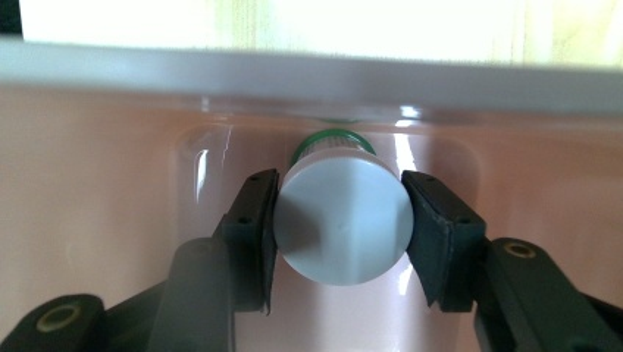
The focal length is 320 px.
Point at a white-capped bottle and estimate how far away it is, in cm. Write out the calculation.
Position in the image: (343, 220)
Opposite edges: (281, 189), (412, 232)
Apparent span = sqrt((412 - 281)**2 + (232 - 189)**2) = 138 px
Real span ~ 3.6 cm
Depth = focal length * real span / apparent span = 320 * 3.6 / 138 = 8.3 cm
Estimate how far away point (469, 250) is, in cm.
7.0
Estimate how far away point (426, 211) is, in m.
0.079
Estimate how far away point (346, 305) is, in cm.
16.1
